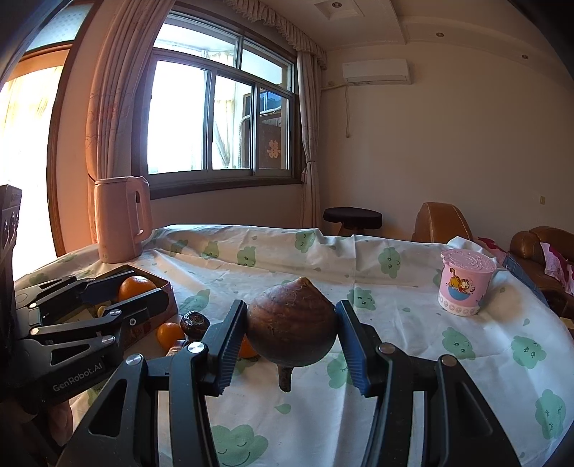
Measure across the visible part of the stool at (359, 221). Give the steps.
Actual span ~ 52.3 cm
Endpoints: (328, 221), (382, 221)
Span in pixels = 382 - 328 = 54 px
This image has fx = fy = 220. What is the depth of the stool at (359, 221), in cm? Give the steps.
Distance = focal length * actual span / span in pixels = 220 * 52.3 / 54 = 213.1 cm
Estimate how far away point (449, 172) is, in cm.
175.3
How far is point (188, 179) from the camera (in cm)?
135.9
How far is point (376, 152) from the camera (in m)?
2.158
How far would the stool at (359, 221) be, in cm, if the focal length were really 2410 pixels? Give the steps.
Distance = focal length * actual span / span in pixels = 2410 * 52.3 / 54 = 2334.1 cm
